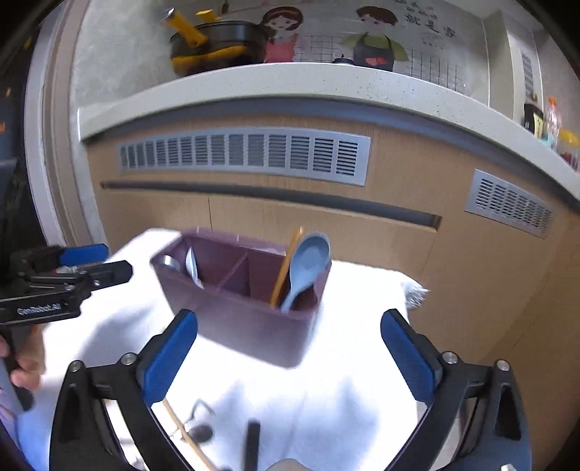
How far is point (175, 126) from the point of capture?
0.358 meters

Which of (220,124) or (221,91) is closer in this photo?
(221,91)

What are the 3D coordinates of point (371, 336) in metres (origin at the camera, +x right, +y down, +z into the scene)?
(0.110, 0.121, 0.268)

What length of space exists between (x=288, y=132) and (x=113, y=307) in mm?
403

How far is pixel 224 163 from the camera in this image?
377 mm

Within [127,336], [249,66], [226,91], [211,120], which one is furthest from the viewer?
[211,120]

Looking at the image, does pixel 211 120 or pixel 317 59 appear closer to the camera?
pixel 211 120

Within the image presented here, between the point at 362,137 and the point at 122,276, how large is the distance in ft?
1.145

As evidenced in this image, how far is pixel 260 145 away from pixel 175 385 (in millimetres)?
369

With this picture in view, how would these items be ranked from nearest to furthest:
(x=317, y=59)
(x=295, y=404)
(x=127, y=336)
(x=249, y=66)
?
(x=295, y=404) < (x=127, y=336) < (x=249, y=66) < (x=317, y=59)

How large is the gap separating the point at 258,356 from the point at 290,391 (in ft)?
0.178

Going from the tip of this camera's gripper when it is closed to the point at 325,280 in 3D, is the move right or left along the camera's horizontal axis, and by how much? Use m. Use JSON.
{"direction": "right", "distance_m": 0.033}

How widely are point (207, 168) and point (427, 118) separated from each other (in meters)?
0.395

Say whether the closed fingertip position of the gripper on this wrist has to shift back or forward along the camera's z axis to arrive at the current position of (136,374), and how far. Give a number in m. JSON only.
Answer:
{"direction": "back", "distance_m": 0.072}

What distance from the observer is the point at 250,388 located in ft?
0.668

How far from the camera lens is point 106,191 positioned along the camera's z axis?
0.502m

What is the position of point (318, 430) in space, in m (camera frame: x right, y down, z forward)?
(0.029, 0.183, 0.164)

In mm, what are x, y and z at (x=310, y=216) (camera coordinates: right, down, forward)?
(38, -51, 391)

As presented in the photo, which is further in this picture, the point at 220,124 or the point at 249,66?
the point at 220,124

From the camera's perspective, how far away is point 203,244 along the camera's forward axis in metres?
0.271

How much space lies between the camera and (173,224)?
0.486 m

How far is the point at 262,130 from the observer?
1.087ft

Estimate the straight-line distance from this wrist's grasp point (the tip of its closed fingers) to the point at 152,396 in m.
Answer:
0.091

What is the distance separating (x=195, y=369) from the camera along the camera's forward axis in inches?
8.50

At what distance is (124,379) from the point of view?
52 millimetres

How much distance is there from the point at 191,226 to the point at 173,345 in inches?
17.16

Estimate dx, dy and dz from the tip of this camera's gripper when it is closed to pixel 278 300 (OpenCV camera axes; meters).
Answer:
(-0.012, 0.025, 0.118)
